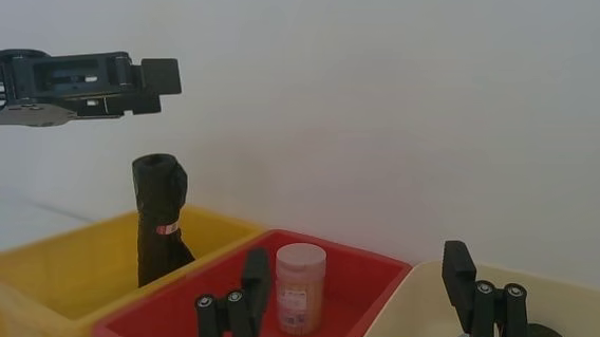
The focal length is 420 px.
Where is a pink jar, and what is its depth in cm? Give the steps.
Position in the image: (301, 261)
Endpoints: (301, 243), (301, 334)
Apparent size = 334 - 243 = 91 px
True size ≈ 9.0 cm
Distance = focal length · true size / apparent size = 420 · 9.0 / 91 = 41.5 cm
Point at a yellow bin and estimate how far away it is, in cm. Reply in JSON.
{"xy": [61, 282], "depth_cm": 45.7}
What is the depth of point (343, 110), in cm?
46.3
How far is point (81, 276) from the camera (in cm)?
47.7
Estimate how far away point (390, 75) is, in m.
0.43
